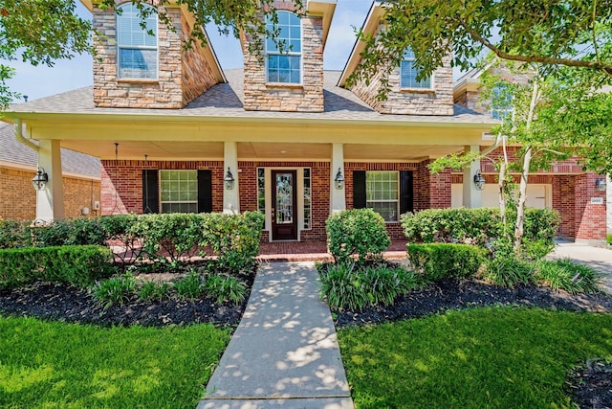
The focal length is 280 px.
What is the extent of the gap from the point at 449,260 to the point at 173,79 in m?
7.36

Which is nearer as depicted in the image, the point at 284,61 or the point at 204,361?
the point at 204,361

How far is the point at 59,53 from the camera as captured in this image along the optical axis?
504cm

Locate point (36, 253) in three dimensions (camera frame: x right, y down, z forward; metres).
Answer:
(-4.67, 0.85, 4.84)

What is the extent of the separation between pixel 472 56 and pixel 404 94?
4776mm

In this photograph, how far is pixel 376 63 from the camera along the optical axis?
3496 mm

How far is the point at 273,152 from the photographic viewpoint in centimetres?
871

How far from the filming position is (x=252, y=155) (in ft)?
30.2

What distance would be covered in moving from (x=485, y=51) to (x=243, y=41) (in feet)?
19.2

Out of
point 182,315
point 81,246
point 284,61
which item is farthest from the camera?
point 284,61

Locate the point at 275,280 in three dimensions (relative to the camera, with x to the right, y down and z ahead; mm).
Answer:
(-601, 1508, 5578)

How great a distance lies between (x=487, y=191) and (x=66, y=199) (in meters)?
18.5

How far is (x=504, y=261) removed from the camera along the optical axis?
17.2 feet

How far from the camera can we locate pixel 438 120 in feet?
23.1

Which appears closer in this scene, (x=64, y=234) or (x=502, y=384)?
(x=502, y=384)

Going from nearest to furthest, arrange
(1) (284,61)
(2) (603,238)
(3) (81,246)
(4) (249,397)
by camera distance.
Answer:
(4) (249,397) < (3) (81,246) < (1) (284,61) < (2) (603,238)

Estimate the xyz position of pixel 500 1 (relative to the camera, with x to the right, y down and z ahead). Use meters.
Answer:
(2.00, -2.09, 2.88)

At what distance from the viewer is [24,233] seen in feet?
18.2

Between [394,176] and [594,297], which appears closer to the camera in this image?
[594,297]

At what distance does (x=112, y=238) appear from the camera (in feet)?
19.0

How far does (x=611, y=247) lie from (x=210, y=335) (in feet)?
42.7

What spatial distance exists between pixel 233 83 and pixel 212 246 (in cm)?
666

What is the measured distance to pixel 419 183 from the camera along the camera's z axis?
10445 mm
